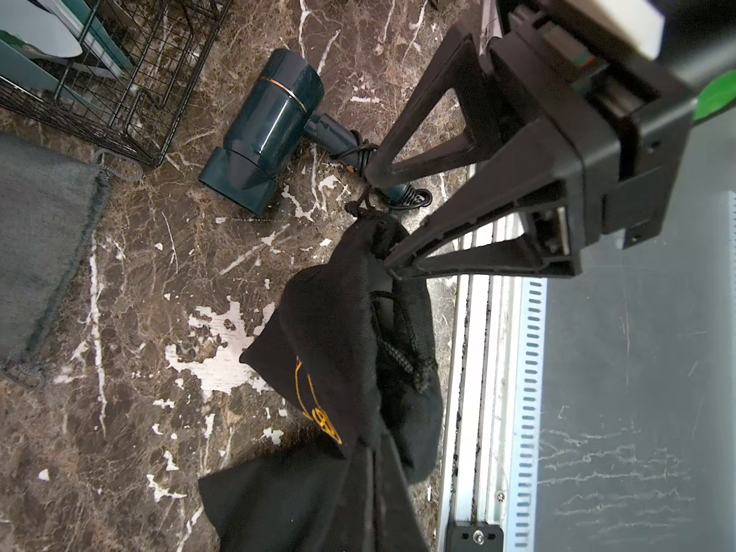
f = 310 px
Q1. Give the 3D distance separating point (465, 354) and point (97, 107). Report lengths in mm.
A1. about 504 millimetres

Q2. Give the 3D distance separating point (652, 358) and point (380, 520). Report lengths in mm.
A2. about 568 millimetres

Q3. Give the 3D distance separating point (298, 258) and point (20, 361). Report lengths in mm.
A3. about 275 millimetres

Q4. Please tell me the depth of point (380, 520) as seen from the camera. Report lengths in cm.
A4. about 6.4 centimetres

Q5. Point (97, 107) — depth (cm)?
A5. about 34.2 centimetres

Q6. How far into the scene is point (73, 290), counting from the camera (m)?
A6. about 0.324 metres

